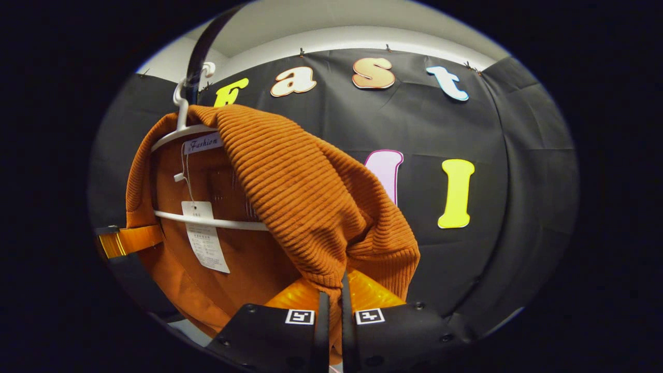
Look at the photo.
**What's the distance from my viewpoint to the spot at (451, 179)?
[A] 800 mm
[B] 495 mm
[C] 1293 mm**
B

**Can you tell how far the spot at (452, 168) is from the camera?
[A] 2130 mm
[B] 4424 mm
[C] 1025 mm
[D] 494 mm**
D

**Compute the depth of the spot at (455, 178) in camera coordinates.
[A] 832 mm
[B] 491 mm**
B

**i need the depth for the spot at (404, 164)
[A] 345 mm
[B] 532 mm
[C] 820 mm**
B

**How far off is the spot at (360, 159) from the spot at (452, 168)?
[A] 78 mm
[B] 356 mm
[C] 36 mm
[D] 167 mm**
B

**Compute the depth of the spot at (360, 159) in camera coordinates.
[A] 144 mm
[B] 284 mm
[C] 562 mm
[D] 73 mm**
C

